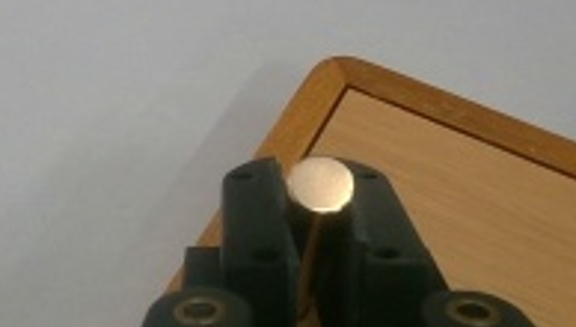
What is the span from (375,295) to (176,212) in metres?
0.069

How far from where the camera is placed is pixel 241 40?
6.52 inches

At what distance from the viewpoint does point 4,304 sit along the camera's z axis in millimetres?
114

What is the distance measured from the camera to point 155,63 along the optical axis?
0.153 metres

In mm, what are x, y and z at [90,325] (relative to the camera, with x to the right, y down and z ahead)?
(-37, 31, 118)

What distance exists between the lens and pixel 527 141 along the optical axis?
139 mm

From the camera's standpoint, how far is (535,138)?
14.0 centimetres

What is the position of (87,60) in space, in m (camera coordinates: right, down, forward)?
(-0.046, -0.023, 0.147)

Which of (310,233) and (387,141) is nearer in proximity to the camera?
(310,233)

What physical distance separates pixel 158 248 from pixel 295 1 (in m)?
0.082

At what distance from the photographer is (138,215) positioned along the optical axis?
13.2cm

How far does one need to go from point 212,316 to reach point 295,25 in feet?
0.382

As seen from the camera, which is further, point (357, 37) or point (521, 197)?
point (357, 37)

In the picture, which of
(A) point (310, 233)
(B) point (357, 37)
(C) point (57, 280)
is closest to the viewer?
(A) point (310, 233)

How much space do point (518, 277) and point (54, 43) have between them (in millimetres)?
110

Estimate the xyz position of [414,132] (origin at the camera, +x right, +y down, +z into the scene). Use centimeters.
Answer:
(2.5, -0.6, 13.2)

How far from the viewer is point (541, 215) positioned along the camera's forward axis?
129 millimetres

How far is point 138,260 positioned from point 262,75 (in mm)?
59

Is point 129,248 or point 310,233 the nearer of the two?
point 310,233

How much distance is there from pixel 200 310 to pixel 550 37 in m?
0.173

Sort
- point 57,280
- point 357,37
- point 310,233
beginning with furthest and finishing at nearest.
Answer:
1. point 357,37
2. point 57,280
3. point 310,233

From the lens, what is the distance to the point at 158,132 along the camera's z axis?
0.474 feet

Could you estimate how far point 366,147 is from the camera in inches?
4.96
